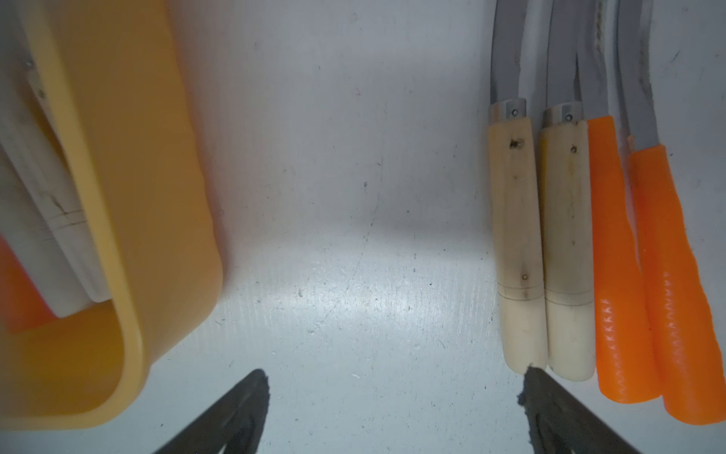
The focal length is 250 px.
**If this photo were rotated 180 degrees, would the pale wooden sickle handle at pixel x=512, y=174 end up left of centre?**
yes

**Should the operator aim the camera further right or left to push the grey-bladed sickle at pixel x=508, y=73 out of the frame sooner?**
left

**In the camera view, is neither 'the gripper is left of the grey-bladed sickle' nor 'the grey-bladed sickle is right of the gripper' false?**
yes

